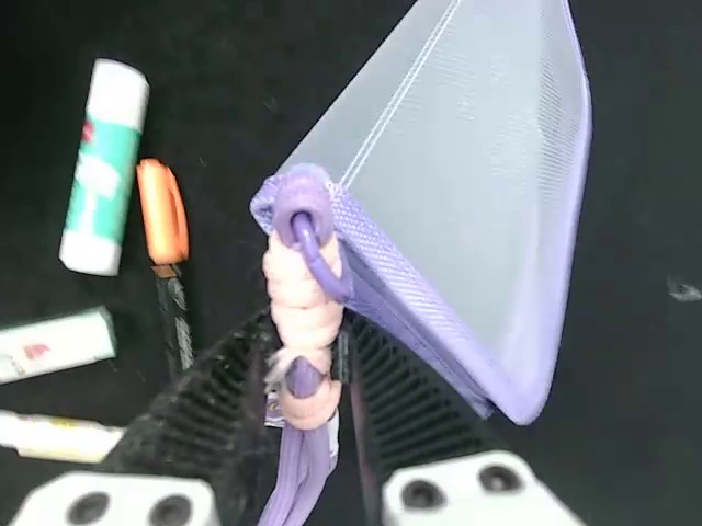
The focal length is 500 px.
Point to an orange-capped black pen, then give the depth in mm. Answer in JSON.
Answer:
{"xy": [166, 214], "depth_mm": 225}

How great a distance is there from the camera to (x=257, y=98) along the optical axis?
240 millimetres

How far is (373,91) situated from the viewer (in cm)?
25.0

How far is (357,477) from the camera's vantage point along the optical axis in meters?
0.264

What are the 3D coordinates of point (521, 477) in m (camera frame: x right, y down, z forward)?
(0.027, 0.034, 0.077)

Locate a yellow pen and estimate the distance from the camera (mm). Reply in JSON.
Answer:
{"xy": [49, 435], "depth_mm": 219}

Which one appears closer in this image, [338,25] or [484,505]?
[484,505]

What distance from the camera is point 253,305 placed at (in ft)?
0.801

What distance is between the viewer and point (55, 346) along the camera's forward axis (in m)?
0.210

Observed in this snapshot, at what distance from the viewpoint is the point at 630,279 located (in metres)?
0.305

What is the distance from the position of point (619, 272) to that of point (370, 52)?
19.6 centimetres

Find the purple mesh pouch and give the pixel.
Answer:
(472, 186)

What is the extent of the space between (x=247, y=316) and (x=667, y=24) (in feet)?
1.005

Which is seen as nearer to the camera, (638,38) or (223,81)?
(223,81)

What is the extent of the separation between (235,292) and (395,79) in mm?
134

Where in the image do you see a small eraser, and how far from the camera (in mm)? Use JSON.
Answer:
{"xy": [55, 345], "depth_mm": 210}

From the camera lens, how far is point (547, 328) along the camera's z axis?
283 millimetres

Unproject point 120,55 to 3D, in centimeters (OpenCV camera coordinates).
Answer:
(-10.0, -9.0, 22.2)

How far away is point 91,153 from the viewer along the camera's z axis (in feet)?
0.672

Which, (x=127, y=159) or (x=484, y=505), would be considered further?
(x=127, y=159)

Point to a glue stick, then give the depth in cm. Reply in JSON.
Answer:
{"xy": [104, 164], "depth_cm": 20.6}
